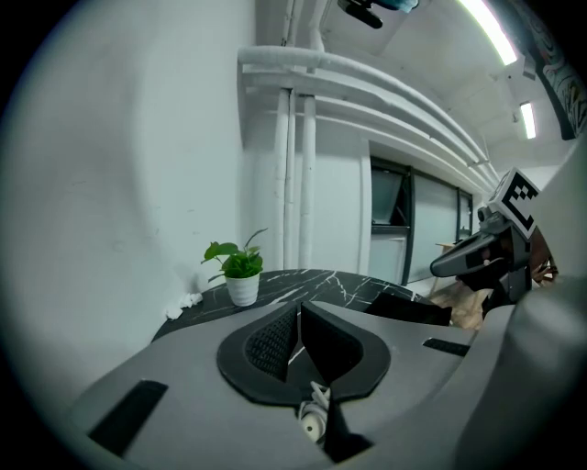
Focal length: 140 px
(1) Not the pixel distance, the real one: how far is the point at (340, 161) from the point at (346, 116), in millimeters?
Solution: 497 mm.
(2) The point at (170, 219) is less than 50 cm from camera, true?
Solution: Yep.
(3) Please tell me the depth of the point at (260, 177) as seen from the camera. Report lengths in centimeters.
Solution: 99.6 cm.
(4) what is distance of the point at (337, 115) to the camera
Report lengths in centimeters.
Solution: 100.9 cm.
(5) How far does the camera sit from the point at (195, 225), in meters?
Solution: 0.432 m.
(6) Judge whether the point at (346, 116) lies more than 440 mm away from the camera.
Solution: Yep.
